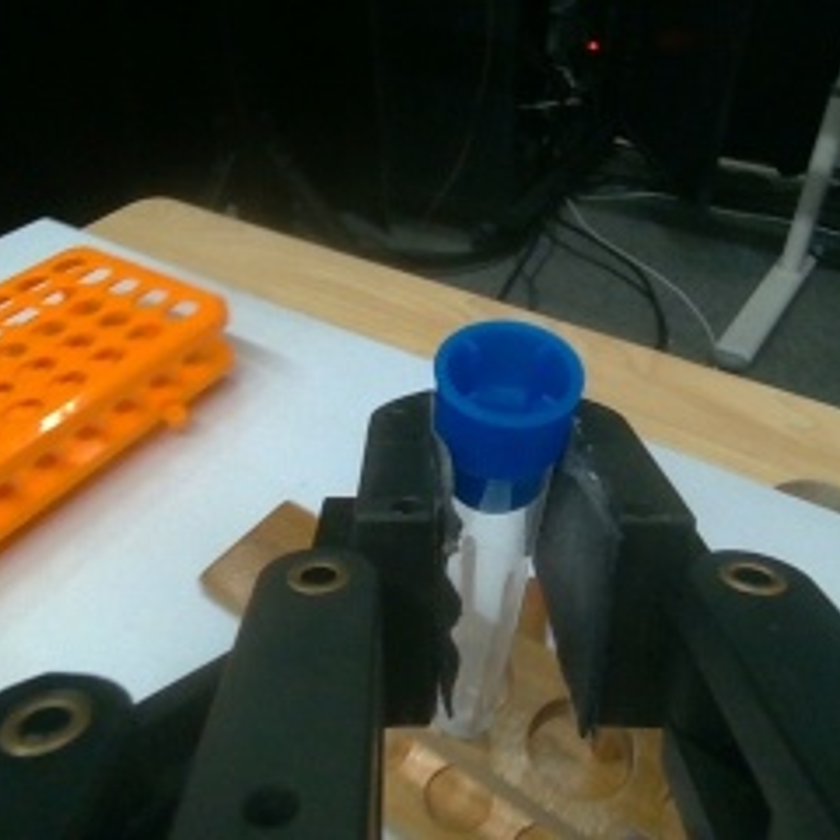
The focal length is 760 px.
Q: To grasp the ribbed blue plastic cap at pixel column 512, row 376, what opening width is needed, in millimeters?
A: 13 millimeters.
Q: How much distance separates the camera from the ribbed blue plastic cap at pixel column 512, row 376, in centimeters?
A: 7.9 centimeters.
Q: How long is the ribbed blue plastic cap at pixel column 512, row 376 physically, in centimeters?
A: 1.9 centimeters.
